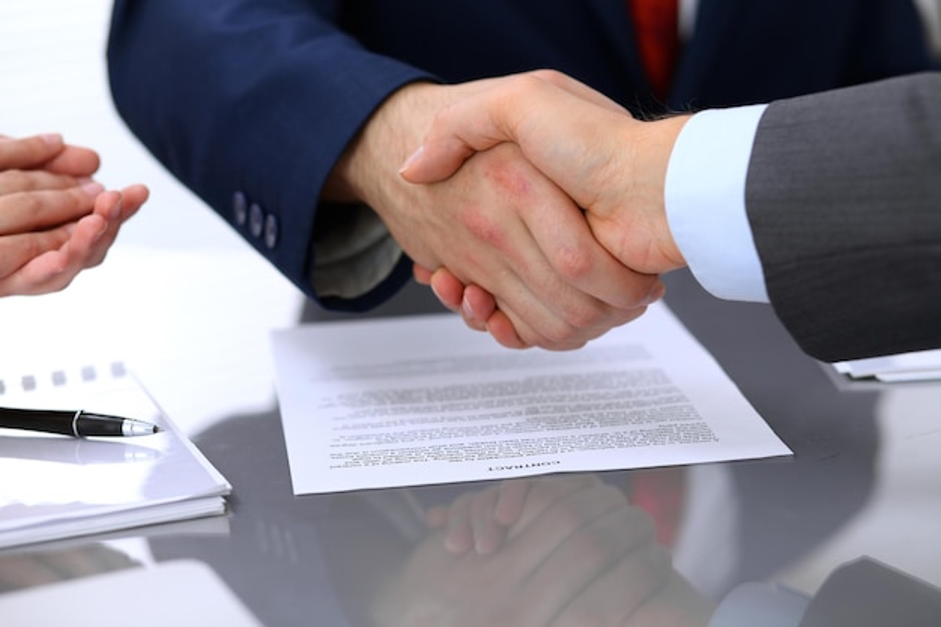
Input: What is the length of the white dress shirt cuff at pixel x=716, y=202 at its widest or tallest, whichever is longer?
Output: 3.0 inches
Input: i need the depth for the printed contract document at pixel x=498, y=403
Output: 36.6 inches
